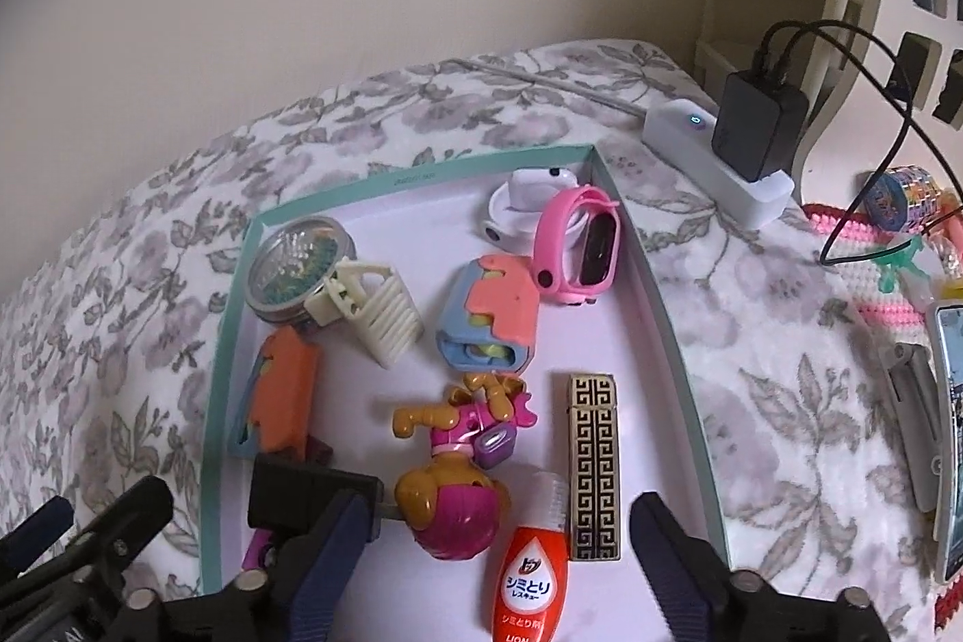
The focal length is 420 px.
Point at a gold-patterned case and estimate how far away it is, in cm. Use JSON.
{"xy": [593, 468], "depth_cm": 16.7}
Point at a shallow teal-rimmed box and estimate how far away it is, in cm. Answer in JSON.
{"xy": [672, 338], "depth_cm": 17.4}
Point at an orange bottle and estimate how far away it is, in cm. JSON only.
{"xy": [528, 591], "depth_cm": 14.5}
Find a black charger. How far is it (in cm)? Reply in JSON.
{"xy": [758, 125], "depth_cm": 17.1}
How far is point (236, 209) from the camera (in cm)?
29.1
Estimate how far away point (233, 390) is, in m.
0.204
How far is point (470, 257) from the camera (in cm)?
23.4
